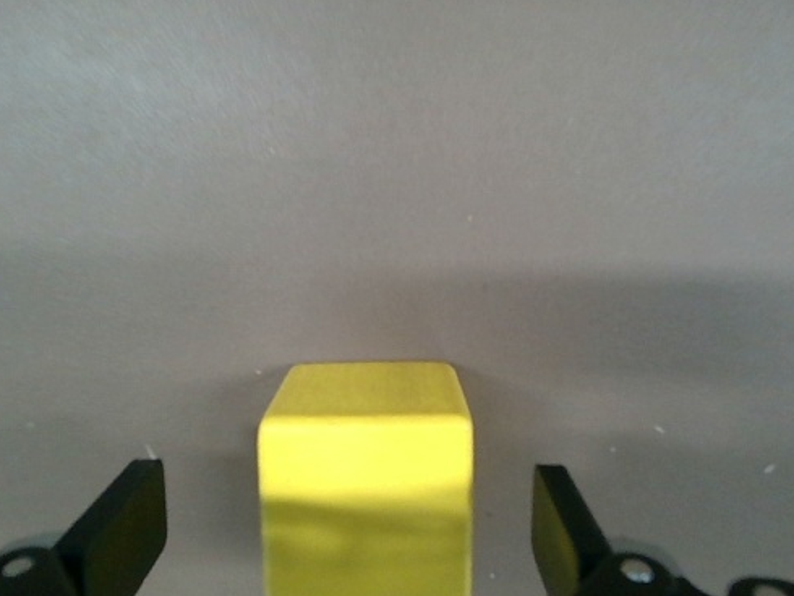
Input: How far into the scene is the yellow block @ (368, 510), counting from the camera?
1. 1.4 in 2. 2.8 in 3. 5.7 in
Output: 3. 5.7 in
